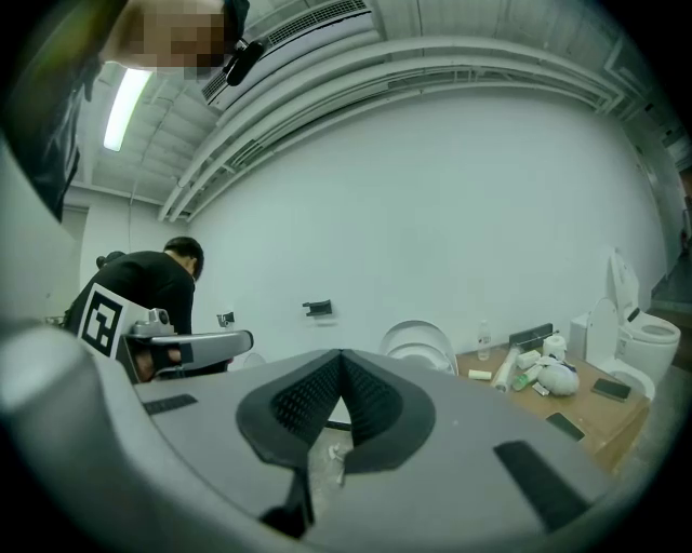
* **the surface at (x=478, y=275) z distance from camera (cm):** 78.9
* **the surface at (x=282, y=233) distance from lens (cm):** 128.8
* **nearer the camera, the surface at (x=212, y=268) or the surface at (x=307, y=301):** surface at (x=307, y=301)
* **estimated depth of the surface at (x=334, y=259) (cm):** 111.4
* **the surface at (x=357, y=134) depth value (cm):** 109.4
